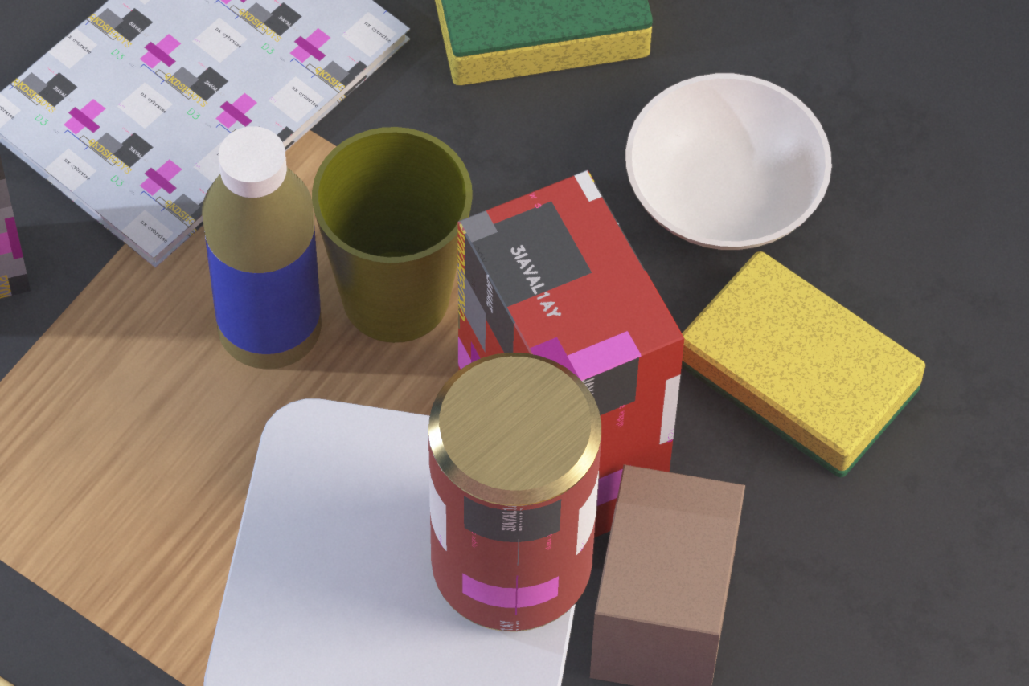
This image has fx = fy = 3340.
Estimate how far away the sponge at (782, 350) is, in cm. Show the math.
True size: about 10.4 cm
Edge pixels: (711, 301), (888, 425)
Apparent size = sqrt((888 - 711)^2 + (425 - 301)^2) = 216 px
Distance = focal length * true size / apparent size = 3340 * 10.4 / 216 = 160.8 cm
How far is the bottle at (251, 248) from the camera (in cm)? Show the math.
True size: about 5.1 cm
Edge pixels: (207, 253), (315, 242)
Apparent size = sqrt((315 - 207)^2 + (253 - 242)^2) = 109 px
Distance = focal length * true size / apparent size = 3340 * 5.1 / 109 = 156.3 cm
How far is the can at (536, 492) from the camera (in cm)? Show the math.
True size: about 6.5 cm
Edge pixels: (429, 492), (596, 492)
Apparent size = 596 - 429 = 167 px
Distance = focal length * true size / apparent size = 3340 * 6.5 / 167 = 130.0 cm
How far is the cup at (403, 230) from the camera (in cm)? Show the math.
True size: about 7.0 cm
Edge pixels: (327, 254), (470, 210)
Apparent size = sqrt((470 - 327)^2 + (254 - 210)^2) = 150 px
Distance = focal length * true size / apparent size = 3340 * 7.0 / 150 = 155.9 cm
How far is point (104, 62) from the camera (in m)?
1.701
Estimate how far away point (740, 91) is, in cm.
168.1
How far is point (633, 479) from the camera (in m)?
1.517
